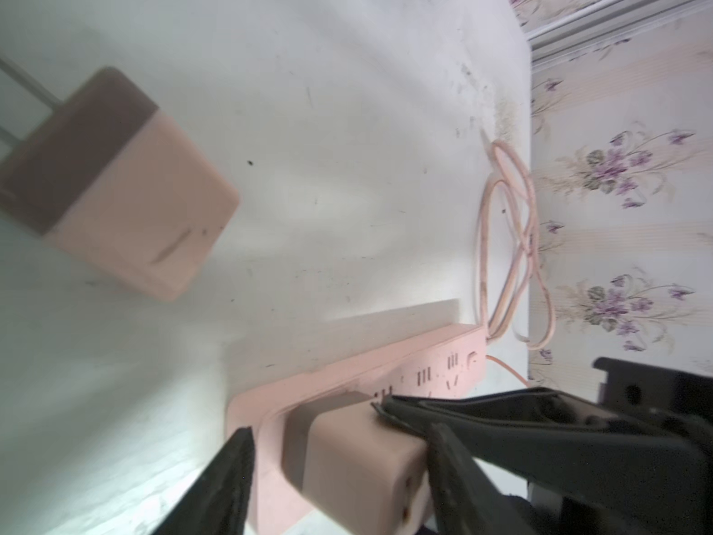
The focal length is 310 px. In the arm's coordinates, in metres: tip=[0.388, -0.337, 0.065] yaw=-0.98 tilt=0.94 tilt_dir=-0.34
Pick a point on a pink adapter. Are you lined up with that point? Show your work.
Pink adapter: pixel (355, 471)
Where the gripper would land, going straight down: (337, 439)
Error right in the picture ≈ -0.003 m
Error up in the picture ≈ -0.004 m
Picture right, in the arm's axes = (cos(yaw), sin(yaw)) = (cos(-0.98), sin(-0.98)) = (0.557, -0.830)
Picture up, in the arm's axes = (-sin(yaw), cos(yaw)) = (0.830, 0.557)
Move = error right × picture right + error up × picture up = -0.003 × (0.557, -0.830) + (-0.004) × (0.830, 0.557) = (-0.005, 0.000) m
New position = tip + move = (0.388, -0.337) + (-0.005, 0.000) = (0.383, -0.337) m
Distance to move = √((-0.005)² + 0.000²) = 0.005 m
Lined up (within 0.02 m)? 0.005 < 0.02, so yes
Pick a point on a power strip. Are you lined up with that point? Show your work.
Power strip: pixel (407, 368)
Where the gripper would land, going straight down: (337, 439)
Error right in the picture ≈ 0.078 m
Error up in the picture ≈ 0.002 m
Picture right, in the arm's axes = (cos(yaw), sin(yaw)) = (cos(-0.98), sin(-0.98)) = (0.557, -0.830)
Picture up, in the arm's axes = (-sin(yaw), cos(yaw)) = (0.830, 0.557)
Move = error right × picture right + error up × picture up = 0.078 × (0.557, -0.830) + 0.002 × (0.830, 0.557) = (0.045, -0.064) m
New position = tip + move = (0.388, -0.337) + (0.045, -0.064) = (0.433, -0.401) m
Distance to move = √(0.045² + (-0.064)²) = 0.078 m
Lined up (within 0.02 m)? 0.078 ≥ 0.02, so no
